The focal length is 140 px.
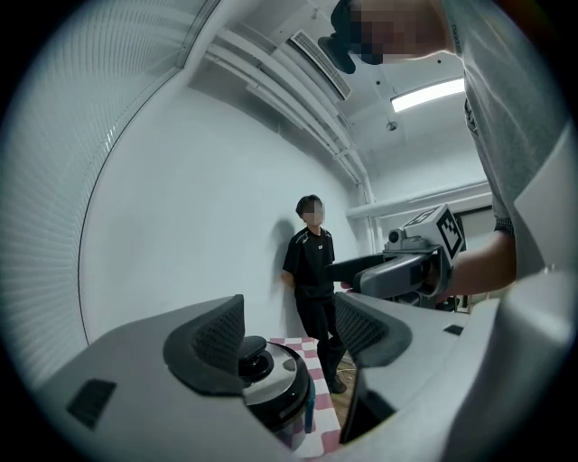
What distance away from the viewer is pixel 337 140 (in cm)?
169.2

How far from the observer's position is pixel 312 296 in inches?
39.81

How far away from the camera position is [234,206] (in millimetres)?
916

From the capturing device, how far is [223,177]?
0.885m

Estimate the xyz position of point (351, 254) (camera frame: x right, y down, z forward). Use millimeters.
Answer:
(1090, 492, 2315)

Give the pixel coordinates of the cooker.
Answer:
(270,383)

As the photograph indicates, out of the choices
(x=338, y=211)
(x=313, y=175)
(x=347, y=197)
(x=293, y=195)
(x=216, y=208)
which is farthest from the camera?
(x=347, y=197)

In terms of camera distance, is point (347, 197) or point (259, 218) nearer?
point (259, 218)

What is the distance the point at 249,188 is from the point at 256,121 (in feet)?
2.752

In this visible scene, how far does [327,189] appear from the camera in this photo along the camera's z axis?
204.4 centimetres

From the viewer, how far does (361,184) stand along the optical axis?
8.227ft

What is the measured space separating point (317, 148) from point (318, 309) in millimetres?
2313

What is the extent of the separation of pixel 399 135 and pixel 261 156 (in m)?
2.719

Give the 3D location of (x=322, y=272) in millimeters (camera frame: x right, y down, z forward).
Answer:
(261, 375, 1080)

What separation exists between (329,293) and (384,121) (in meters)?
2.758

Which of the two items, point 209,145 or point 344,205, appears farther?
point 344,205

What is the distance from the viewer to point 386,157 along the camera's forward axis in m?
2.319

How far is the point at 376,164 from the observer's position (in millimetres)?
2448
